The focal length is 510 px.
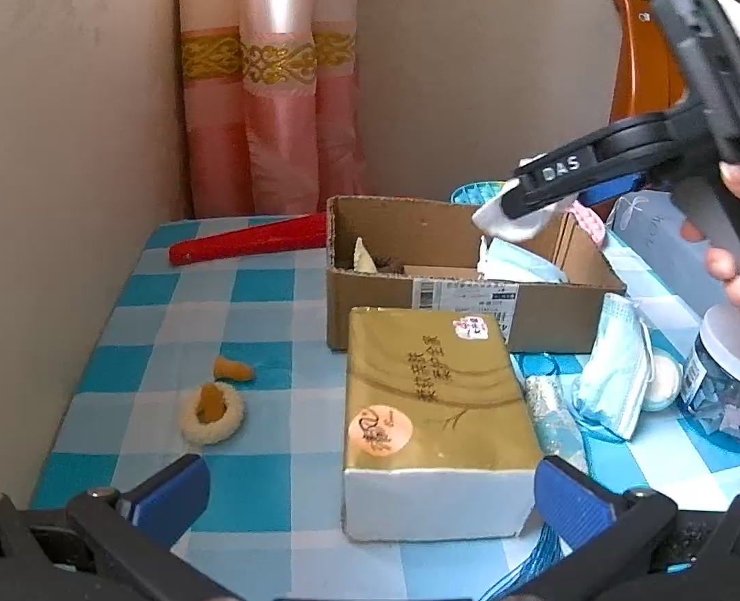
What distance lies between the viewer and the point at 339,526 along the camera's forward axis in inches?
9.90

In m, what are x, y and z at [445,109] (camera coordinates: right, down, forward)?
(0.180, -0.463, 1.169)

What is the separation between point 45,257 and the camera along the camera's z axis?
0.958 feet

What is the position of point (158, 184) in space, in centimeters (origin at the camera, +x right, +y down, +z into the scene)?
(-24.8, -14.0, 55.8)

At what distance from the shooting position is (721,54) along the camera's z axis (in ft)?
0.429

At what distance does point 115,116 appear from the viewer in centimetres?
41.0

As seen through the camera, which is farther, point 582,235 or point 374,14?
point 374,14

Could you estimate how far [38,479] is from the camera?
0.842ft

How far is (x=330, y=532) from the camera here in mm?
247

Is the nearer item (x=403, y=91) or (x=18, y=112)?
(x=18, y=112)

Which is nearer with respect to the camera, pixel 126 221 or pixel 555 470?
pixel 555 470

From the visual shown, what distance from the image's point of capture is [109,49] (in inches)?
14.82

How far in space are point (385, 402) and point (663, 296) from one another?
1.246 feet

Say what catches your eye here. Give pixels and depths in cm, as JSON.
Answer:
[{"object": "blue checked tablecloth", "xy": [268, 304], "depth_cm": 42.7}]

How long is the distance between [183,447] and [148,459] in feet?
0.077

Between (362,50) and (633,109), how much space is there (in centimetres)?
63.5

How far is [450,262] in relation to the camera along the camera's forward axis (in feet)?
1.560

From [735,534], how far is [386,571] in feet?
0.652
